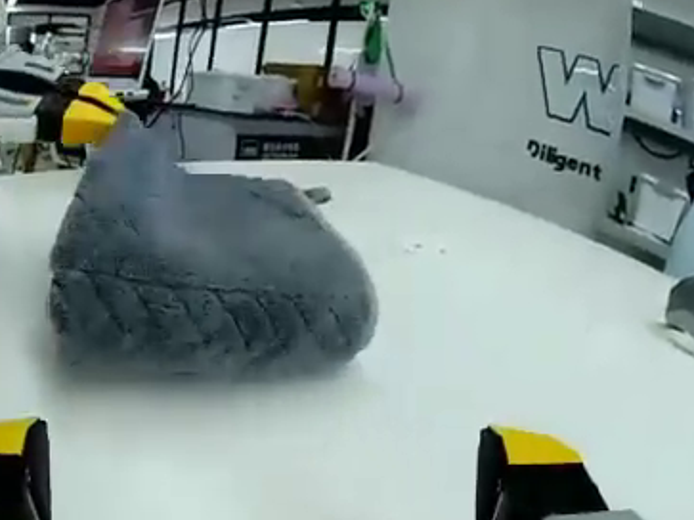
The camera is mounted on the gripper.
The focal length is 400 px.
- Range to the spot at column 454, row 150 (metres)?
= 2.54
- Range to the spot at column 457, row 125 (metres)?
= 2.49
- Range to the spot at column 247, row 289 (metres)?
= 0.20
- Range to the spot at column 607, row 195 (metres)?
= 2.09
